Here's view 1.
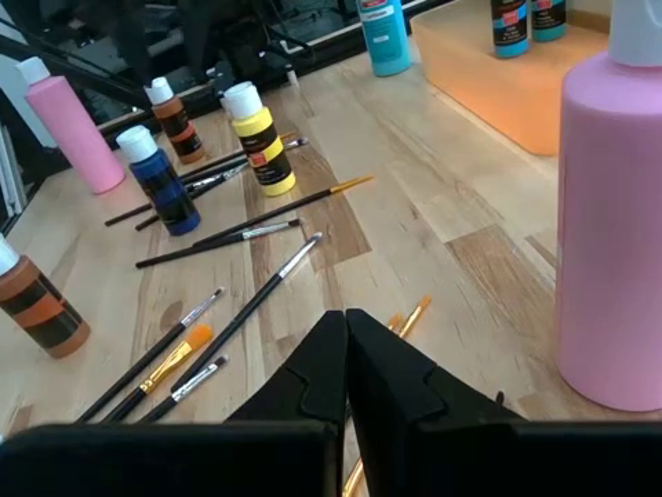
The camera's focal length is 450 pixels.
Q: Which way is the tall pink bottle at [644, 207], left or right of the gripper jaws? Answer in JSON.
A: {"value": "right"}
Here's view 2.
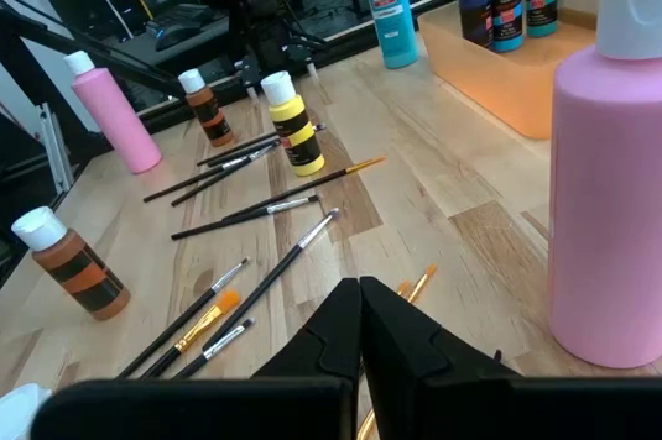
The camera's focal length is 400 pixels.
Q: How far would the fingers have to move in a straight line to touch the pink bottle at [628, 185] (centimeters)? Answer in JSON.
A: {"value_cm": 9.4}
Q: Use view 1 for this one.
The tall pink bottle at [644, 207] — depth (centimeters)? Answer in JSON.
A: {"value_cm": 12.8}
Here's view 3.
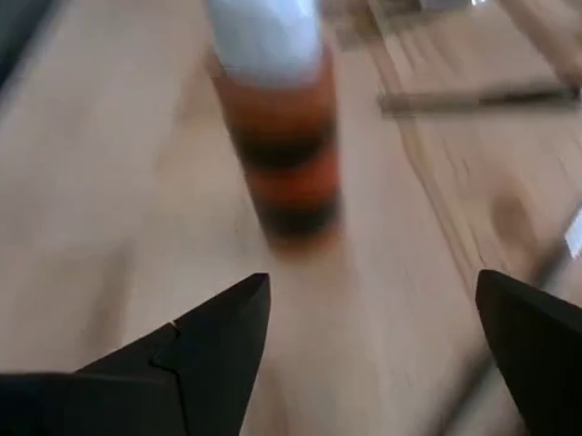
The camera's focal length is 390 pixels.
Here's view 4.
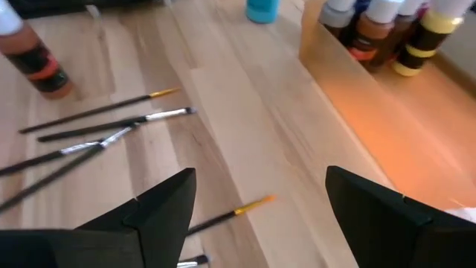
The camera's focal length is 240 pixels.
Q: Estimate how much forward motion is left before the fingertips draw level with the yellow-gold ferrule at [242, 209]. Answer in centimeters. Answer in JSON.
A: {"value_cm": 7.7}
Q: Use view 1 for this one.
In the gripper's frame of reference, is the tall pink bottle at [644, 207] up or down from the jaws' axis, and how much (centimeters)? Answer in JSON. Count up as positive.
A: {"up_cm": 2.2}
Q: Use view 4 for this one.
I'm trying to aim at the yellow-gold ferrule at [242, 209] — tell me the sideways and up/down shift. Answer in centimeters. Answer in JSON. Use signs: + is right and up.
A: {"right_cm": -1.1, "up_cm": -8.0}
